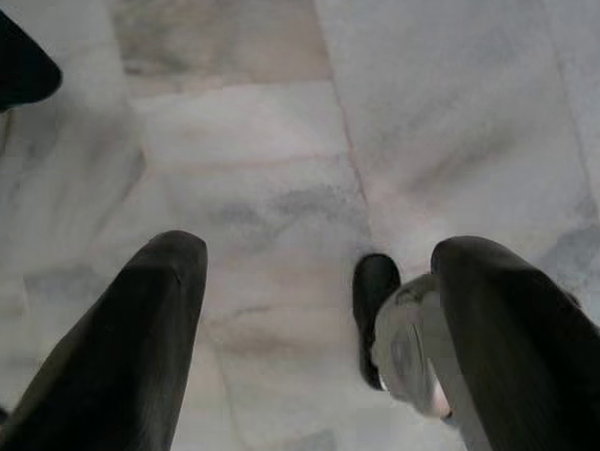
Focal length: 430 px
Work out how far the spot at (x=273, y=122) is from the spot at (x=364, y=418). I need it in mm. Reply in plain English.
The distance from the spot at (x=273, y=122) to the spot at (x=364, y=418) is 453 mm.

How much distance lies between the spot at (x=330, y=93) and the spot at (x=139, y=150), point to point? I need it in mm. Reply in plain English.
The Euclidean distance from the spot at (x=330, y=93) to the spot at (x=139, y=150) measures 304 mm.

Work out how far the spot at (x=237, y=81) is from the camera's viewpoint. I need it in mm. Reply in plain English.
The distance from the camera to the spot at (x=237, y=81) is 644 mm.

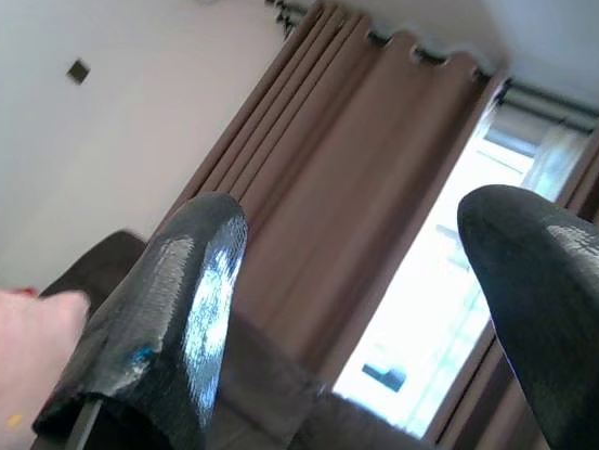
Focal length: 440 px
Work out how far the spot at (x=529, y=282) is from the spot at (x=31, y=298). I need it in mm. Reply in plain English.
The distance from the spot at (x=529, y=282) to the spot at (x=31, y=298) is 993 mm.

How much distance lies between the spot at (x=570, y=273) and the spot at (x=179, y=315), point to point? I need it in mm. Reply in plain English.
The Euclidean distance from the spot at (x=570, y=273) to the spot at (x=179, y=315) measures 58 mm.

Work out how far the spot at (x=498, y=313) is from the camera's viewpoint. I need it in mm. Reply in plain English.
The distance from the camera to the spot at (x=498, y=313) is 87 mm.

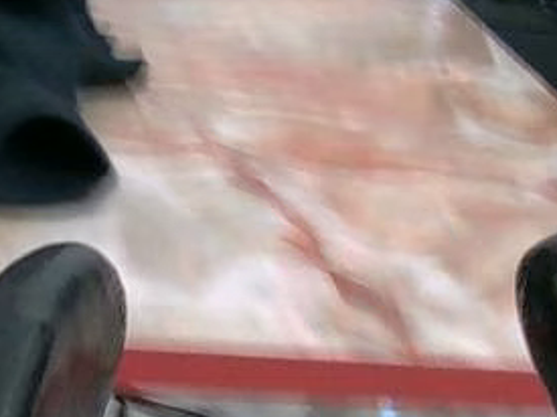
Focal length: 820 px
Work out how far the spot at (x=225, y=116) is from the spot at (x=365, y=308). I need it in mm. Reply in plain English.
The distance from the spot at (x=225, y=116) to the spot at (x=365, y=308) is 154 mm.

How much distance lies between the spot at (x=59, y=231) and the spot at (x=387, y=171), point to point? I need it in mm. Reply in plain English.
The Euclidean distance from the spot at (x=59, y=231) to the spot at (x=387, y=171) measures 134 mm.

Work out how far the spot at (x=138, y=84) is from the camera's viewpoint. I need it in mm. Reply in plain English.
The distance from the camera to the spot at (x=138, y=84) is 389 mm.

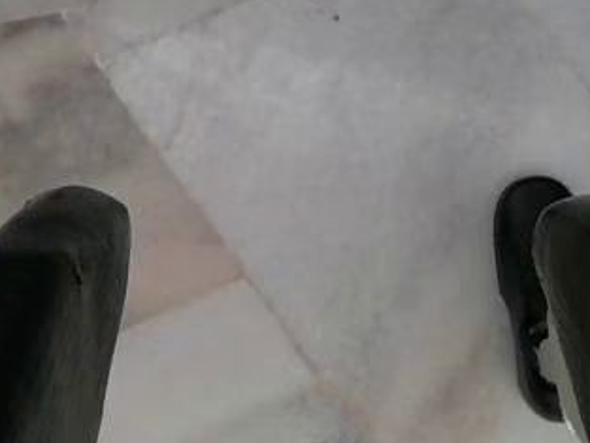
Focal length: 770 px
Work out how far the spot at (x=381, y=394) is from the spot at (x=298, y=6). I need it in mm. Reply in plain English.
The distance from the spot at (x=381, y=394) to the spot at (x=298, y=6) is 339 mm.

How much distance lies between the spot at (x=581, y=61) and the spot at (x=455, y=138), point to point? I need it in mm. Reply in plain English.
The Euclidean distance from the spot at (x=581, y=61) to the spot at (x=455, y=138) measures 118 mm.

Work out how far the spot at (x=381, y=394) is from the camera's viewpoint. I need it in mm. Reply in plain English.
The distance from the camera to the spot at (x=381, y=394) is 667 mm.

